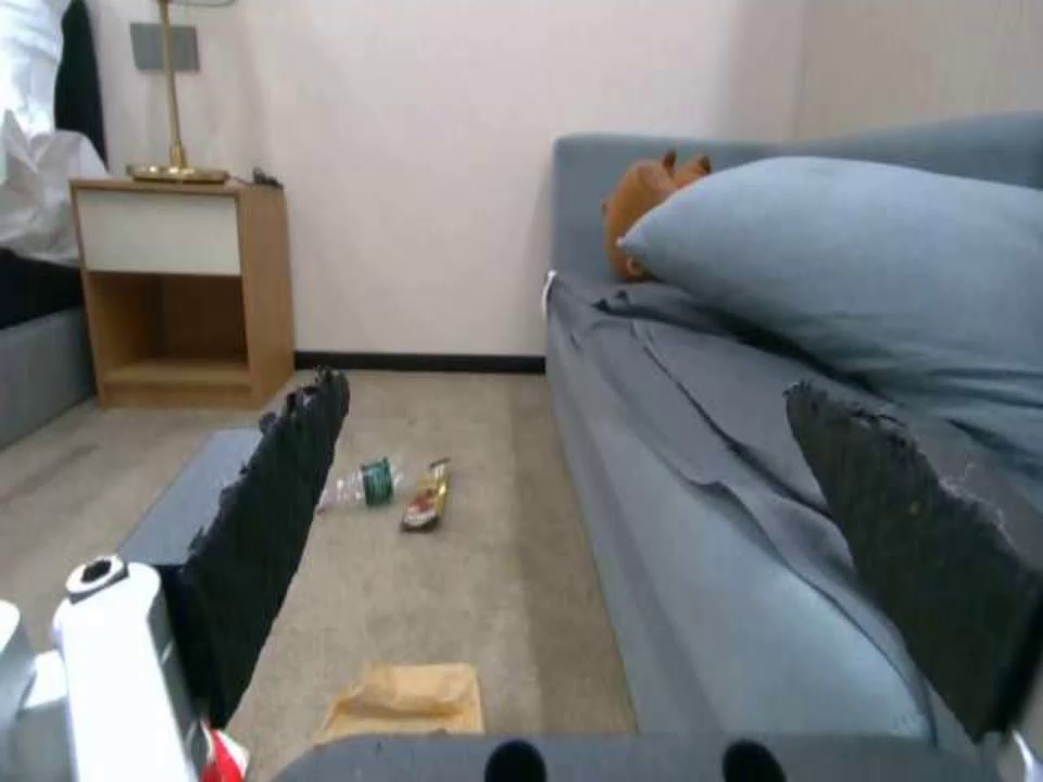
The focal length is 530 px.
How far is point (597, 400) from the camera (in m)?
0.759
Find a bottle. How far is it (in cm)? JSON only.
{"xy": [371, 487], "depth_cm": 103.1}
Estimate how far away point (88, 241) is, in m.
1.285
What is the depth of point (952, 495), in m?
0.079
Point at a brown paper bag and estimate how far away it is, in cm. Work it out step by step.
Position in the image: (397, 698)
Opposite edges: (332, 705), (480, 695)
Span in the image = √((480 - 332)² + (705 - 695)²) = 148 px
Real span ≈ 16.3 cm
Depth = focal length × real span / span in the image = 530 × 16.3 / 148 = 58.4 cm
